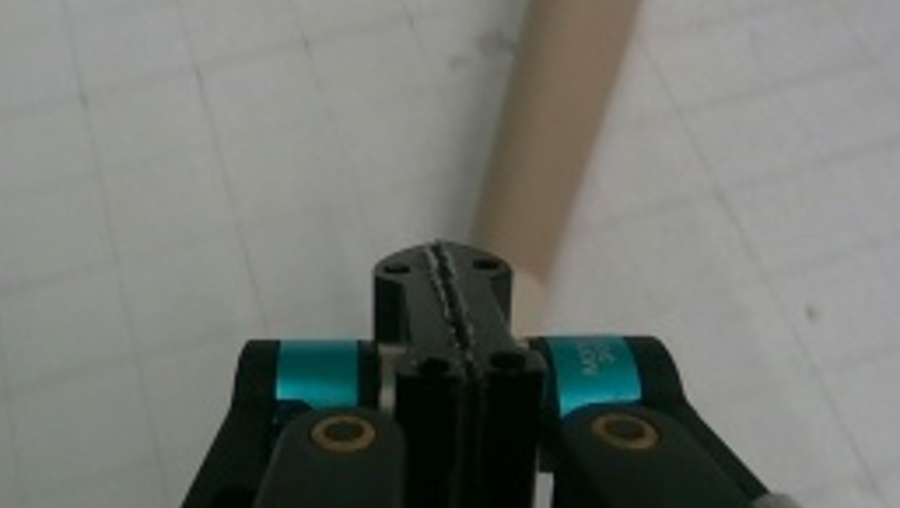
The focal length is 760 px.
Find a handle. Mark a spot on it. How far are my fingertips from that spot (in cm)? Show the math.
Where the fingertips would meet: pixel (417, 327), depth ≈ 11.2 cm
Handle: pixel (572, 57), depth ≈ 15.7 cm
Ahead = object depth − fingertip depth = 15.7 − 11.2 = 4.5 cm
Right of the fingertips ≈ 3.6 cm
Down from the fingertips ≈ -5.3 cm
Distance = √(ahead² + right² + down²) = √(4.5² + 3.6² + (-5.3)²) = 7.8 cm
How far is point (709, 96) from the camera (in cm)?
16.1
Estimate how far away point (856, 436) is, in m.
0.135
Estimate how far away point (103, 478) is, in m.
0.131
